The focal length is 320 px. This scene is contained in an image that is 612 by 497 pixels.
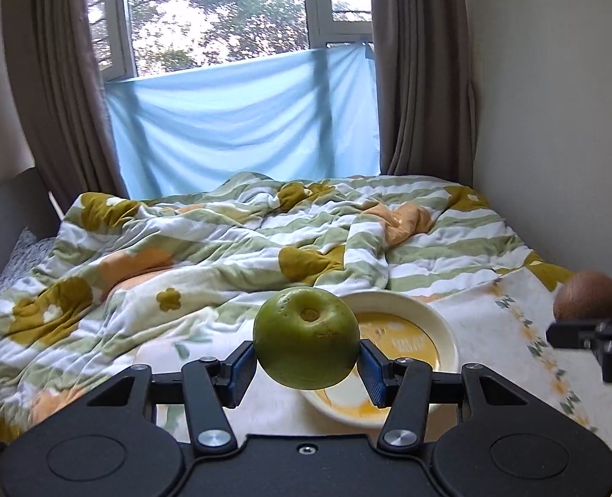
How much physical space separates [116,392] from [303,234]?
0.881 m

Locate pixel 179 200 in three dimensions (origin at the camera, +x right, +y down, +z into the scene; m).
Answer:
(-0.532, -0.208, 1.252)

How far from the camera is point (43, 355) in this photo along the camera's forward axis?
22.78 inches

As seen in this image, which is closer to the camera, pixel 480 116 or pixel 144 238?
pixel 144 238

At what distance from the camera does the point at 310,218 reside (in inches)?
41.27

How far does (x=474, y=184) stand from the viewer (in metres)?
1.296

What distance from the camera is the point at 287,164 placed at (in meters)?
1.488

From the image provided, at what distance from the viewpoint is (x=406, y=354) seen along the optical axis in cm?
34.5

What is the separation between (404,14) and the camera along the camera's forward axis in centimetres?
98.5

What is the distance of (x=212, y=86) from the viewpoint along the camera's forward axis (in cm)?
125.9

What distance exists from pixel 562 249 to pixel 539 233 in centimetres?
13.0

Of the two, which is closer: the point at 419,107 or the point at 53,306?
the point at 53,306

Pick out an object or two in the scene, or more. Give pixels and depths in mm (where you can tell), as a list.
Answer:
- cream bowl [439, 323]: 350 mm
- kiwi [589, 296]
- green apple [306, 338]: 118 mm
- rumpled quilt [223, 251]: 872 mm

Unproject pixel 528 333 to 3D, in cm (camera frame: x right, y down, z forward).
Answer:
(30.8, 11.0, 34.5)

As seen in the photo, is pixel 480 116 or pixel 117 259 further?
pixel 480 116

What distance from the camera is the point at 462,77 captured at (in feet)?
3.593

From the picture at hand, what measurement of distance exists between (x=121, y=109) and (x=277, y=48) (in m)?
0.784

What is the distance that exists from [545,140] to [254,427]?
3.674 ft
